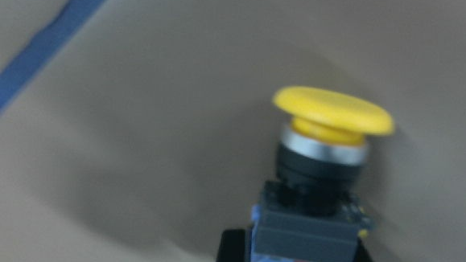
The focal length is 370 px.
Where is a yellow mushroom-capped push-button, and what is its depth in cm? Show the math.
Pixel: (330, 116)
Opposite edges: (276, 105), (393, 131)
Size in the image = √((393 − 276)² + (131 − 105)²) = 120 px
Real size ≈ 4.1 cm
Distance from the camera = focal length × real size ÷ size in the image = 370 × 4.1 ÷ 120 = 12.6 cm
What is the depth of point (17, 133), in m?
0.143
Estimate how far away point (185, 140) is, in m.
0.146
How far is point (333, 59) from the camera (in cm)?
14.3
